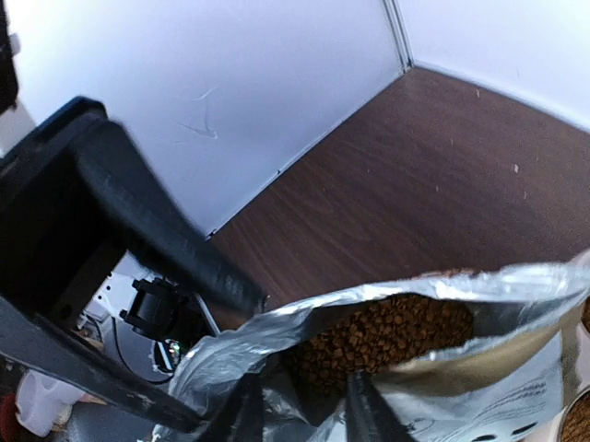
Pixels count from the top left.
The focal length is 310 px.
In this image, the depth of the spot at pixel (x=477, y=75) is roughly 22.1 in.
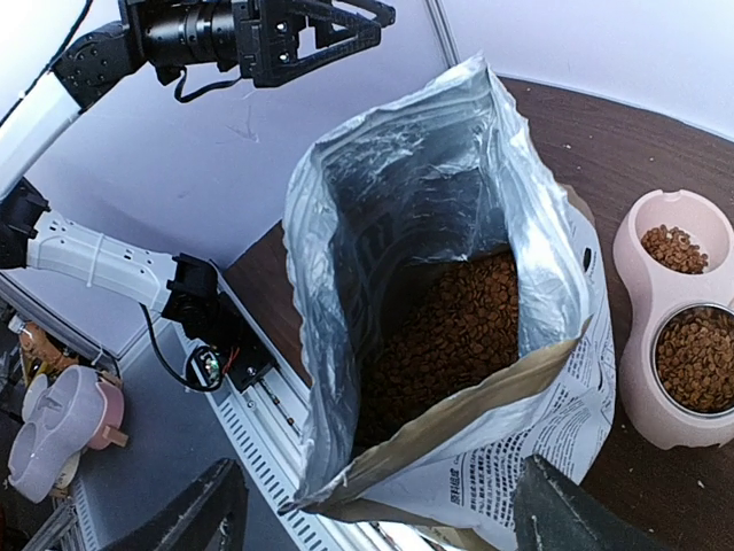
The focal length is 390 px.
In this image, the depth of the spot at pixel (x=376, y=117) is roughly 6.6 in.
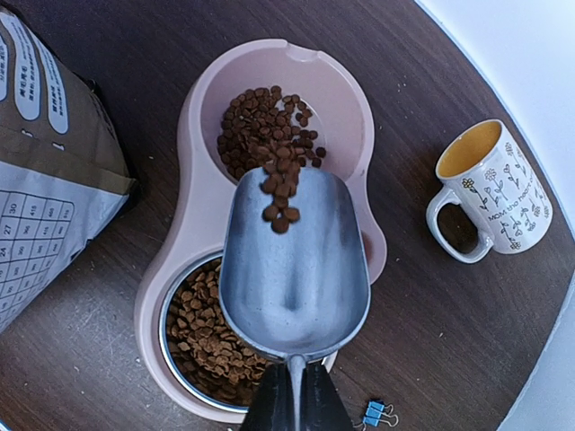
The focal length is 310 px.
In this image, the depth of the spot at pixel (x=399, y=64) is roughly 11.9 in.
